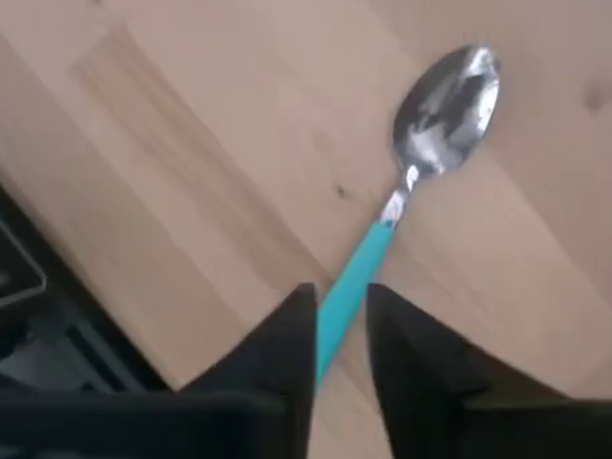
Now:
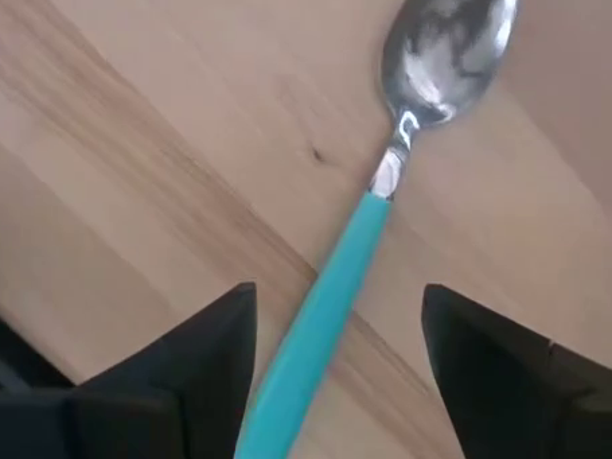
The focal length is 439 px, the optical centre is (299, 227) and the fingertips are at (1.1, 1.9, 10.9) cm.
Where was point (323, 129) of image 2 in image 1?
[346, 174]
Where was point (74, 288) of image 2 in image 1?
[151, 278]
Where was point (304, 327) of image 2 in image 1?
[321, 324]
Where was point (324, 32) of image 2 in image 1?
[351, 105]
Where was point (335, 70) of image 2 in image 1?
[358, 132]
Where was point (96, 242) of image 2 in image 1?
[172, 245]
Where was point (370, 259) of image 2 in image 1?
[375, 272]
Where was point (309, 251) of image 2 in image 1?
[328, 263]
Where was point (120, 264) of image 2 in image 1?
[188, 263]
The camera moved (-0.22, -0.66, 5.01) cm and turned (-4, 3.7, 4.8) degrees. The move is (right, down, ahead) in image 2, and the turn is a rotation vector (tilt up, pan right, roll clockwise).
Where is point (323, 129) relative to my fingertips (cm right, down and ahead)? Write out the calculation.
Same point in image 1: (346, 174)
Lens distortion: small
Corrected for the turn = (346, 174) rotated by (4, -3.7, -4.8) degrees = (312, 140)
Shift in x = 312 - 323 = -11 px
Pixels from centre = 312 - 299 = 13 px
Depth = (focal length * move right - pixels from centre * move ahead) / shift = (439 * (-0.22) - 13 * 5.01) / (-11) = (-96.58 - 65.13) / (-11) = -161.71 / (-11) = 14.7 cm
Right of the camera = (x - centre x) * depth / focal length = (323 - 299) * 14.7 / 439 = 0.8 cm
Down from the camera = (y - centre y) * depth / focal length = (129 - 227) * 14.7 / 439 = -3.3 cm
Offset = (right, down, depth) - fingertips = (0.8, -3.3, 14.7) - (1.1, 1.9, 10.9) = (-0.3, -5.2, 3.8) cm
Between the fingers? no
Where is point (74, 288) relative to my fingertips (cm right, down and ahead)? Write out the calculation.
Same point in image 1: (151, 278)
Lens distortion: small
Corrected for the turn = (151, 278) rotated by (4, -3.7, -4.8) degrees = (123, 262)
Shift in x = 123 - 74 = 49 px
Pixels from centre = 123 - 299 = -176 px
Depth = (focal length * move right - pixels from centre * move ahead) / shift = (439 * (-0.22) - (-176) * 5.01) / 49 = (-96.58 - (-881.76)) / 49 = 785.18 / 49 = 16.0 cm
Right of the camera = (x - centre x) * depth / focal length = (74 - 299) * 16.0 / 439 = -8.2 cm
Down from the camera = (y - centre y) * depth / focal length = (288 - 227) * 16.0 / 439 = 2.2 cm
Offset = (right, down, depth) - fingertips = (-8.2, 2.2, 16.0) - (1.1, 1.9, 10.9) = (-9.3, 0.3, 5.1) cm
Between the fingers? no
